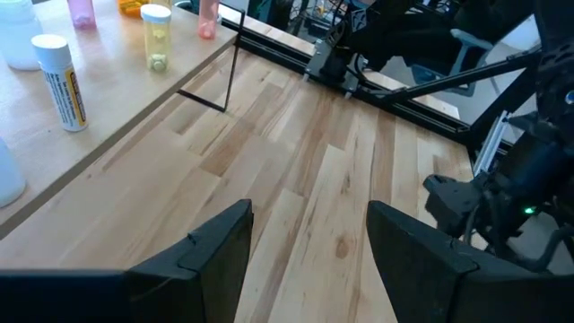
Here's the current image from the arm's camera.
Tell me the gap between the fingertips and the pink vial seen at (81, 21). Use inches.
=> The gap is 14.6 inches.
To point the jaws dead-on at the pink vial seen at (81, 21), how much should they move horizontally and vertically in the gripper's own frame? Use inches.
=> The sideways and vertical offset from the gripper's axis to the pink vial seen at (81, 21) is 9.6 inches to the left and 3.7 inches up.
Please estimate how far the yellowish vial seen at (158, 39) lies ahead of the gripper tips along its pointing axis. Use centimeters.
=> 22.4 centimeters in the pointing direction.
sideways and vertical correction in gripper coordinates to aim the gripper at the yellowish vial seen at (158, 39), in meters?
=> It's 0.145 meters to the left and 0.074 meters up.
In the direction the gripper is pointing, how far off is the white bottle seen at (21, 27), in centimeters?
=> Something like 17.2 centimeters.
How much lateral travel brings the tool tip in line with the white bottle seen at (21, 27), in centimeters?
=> About 23.8 centimeters to the left, I think.
